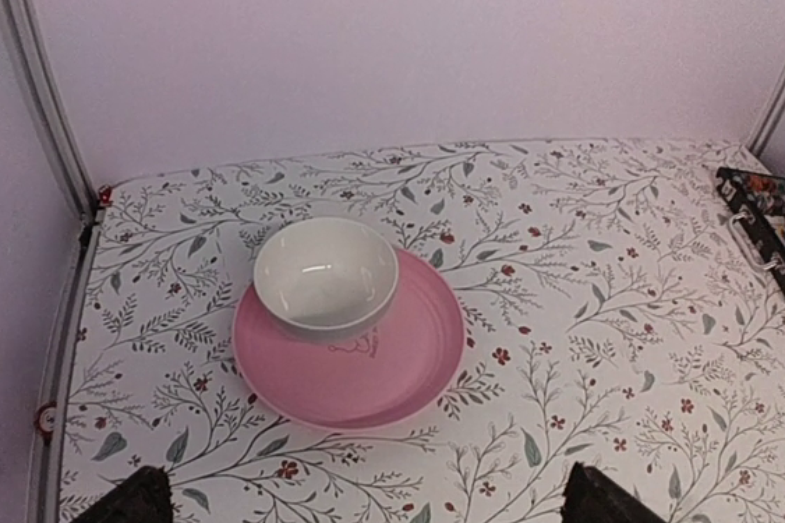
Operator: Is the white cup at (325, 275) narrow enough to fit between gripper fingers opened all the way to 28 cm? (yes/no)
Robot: yes
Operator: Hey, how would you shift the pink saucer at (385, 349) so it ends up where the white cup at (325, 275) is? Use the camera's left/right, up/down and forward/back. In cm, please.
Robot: left: 5.3, up: 6.3, forward: 1.8
